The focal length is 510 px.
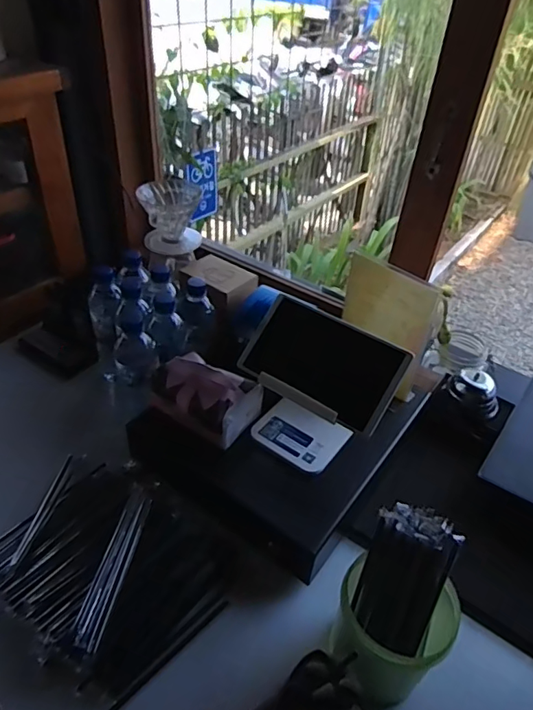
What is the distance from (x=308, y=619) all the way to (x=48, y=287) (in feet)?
2.48

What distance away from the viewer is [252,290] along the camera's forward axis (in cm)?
85.4

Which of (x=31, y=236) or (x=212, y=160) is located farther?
(x=212, y=160)

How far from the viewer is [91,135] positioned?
3.424 feet

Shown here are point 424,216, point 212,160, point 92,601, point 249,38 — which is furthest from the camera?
point 249,38

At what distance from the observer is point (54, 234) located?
1035mm

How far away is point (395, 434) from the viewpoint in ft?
2.52

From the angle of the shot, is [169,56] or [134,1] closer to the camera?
[134,1]

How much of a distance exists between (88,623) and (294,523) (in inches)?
11.19

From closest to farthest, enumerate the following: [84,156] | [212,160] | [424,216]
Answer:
1. [424,216]
2. [84,156]
3. [212,160]

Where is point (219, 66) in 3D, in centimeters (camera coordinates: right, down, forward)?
(-22.6, -138.9, 243.2)

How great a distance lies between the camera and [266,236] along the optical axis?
2887mm

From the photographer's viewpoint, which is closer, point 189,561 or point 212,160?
point 189,561

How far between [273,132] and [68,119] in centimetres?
177.1

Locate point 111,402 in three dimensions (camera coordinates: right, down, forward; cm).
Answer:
(-27.9, 8.5, 91.0)

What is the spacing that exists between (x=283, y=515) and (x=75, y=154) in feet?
2.75

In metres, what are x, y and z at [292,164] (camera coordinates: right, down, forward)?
(0.141, -1.041, 2.761)

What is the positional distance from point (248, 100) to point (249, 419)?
2.21 meters

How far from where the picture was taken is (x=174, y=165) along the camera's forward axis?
1262 mm

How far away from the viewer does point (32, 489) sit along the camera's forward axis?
0.83 m

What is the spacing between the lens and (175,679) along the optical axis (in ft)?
1.87

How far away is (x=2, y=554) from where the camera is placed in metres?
0.65

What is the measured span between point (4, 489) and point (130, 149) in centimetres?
72.9
